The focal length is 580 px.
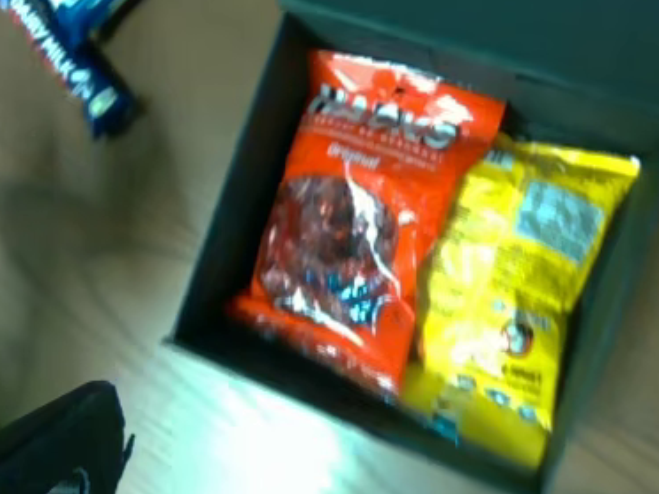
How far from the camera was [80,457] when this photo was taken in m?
0.089

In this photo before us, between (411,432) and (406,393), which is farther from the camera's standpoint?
(406,393)

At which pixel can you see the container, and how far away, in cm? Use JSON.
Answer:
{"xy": [604, 293], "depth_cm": 25.7}

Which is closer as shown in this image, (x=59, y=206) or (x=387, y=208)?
(x=387, y=208)

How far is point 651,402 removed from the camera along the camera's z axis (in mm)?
302

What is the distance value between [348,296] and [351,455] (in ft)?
0.380

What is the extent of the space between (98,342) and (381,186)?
0.776 ft

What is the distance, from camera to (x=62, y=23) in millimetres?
380

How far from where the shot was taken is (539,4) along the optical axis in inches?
10.16

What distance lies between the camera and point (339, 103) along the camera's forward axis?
0.320 metres

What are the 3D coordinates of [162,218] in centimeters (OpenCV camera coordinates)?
(-11.0, -1.9, 39.5)

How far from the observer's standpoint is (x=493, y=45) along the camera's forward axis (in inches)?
9.86

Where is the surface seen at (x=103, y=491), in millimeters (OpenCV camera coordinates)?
(-35, 38, 96)

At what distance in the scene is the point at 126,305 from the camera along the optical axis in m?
0.404

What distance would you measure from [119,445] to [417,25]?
222 mm

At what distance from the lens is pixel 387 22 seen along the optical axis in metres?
0.262

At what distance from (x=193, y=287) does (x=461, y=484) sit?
0.190m

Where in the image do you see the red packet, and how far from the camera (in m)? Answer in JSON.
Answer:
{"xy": [355, 209], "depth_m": 0.298}

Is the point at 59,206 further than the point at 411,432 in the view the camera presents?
Yes
